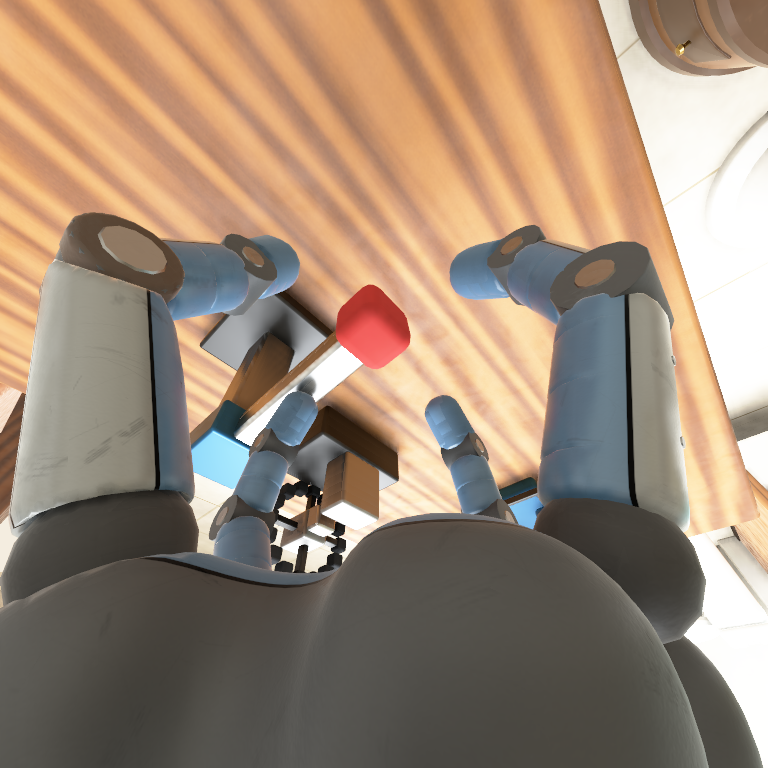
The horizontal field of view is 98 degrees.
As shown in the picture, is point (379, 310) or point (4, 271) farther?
point (4, 271)

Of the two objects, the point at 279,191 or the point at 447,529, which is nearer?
the point at 447,529

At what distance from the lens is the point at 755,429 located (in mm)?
1750

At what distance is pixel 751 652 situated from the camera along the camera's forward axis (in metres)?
2.28

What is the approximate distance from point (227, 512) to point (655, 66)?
133.9 cm

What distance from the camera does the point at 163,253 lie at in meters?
0.08

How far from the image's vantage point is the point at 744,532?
7.050 ft

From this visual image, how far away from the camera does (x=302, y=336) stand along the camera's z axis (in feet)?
1.09

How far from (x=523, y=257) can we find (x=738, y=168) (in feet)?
4.62

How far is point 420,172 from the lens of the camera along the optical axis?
257 millimetres

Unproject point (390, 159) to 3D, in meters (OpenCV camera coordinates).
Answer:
(0.005, -0.172, 0.251)

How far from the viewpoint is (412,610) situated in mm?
28

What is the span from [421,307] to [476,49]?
18.5 cm

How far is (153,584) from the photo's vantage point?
41 mm

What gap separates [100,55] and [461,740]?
0.36 meters

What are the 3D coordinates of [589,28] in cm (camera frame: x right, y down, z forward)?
(13.0, -22.4, 20.7)

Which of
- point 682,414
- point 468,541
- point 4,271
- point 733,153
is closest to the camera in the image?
point 468,541

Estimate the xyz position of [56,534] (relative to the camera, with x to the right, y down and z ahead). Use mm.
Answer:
(-43, 20, 43)

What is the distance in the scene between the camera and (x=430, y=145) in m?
0.25

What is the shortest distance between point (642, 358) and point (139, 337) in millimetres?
95

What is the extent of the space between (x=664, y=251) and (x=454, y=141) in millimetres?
218

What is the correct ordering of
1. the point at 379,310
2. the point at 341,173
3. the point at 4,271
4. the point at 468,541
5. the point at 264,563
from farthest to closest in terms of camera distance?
the point at 4,271 → the point at 341,173 → the point at 379,310 → the point at 264,563 → the point at 468,541

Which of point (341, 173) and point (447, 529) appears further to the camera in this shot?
point (341, 173)
